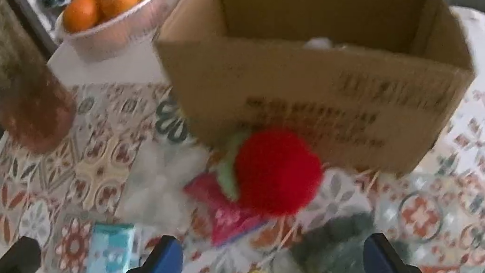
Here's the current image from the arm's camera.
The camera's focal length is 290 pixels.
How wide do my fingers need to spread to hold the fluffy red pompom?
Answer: 70 mm
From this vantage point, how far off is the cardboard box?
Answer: 192 mm
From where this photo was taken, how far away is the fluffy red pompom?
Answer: 221 mm
